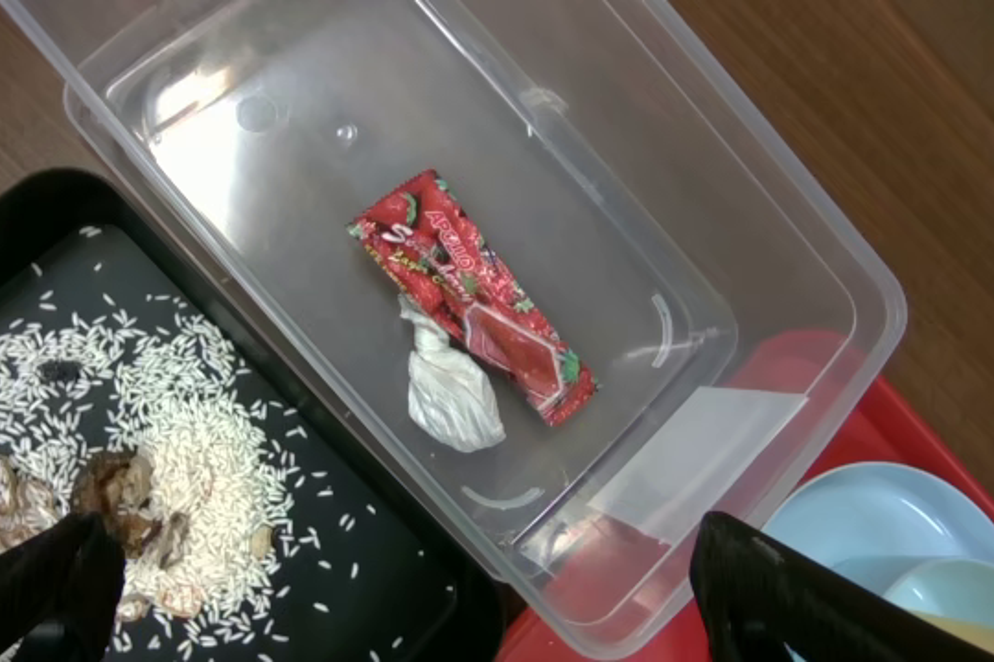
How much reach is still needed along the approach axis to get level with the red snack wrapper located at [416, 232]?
8.0in.
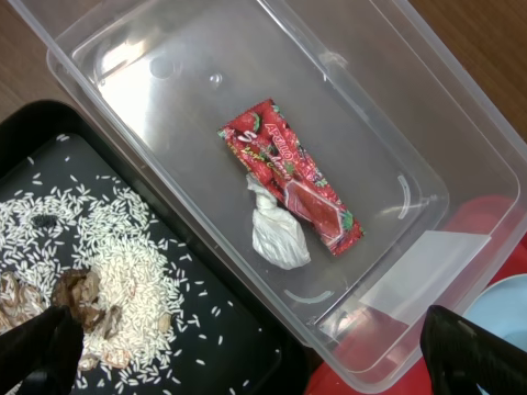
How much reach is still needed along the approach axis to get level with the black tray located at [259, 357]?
4.9in.
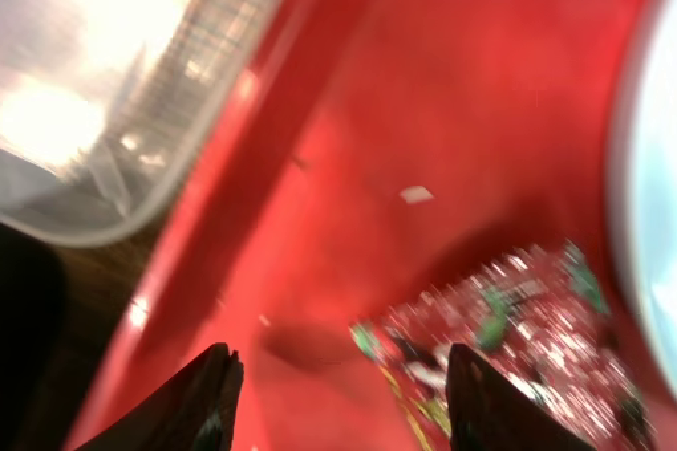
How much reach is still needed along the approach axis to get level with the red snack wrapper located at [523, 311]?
0.4in.
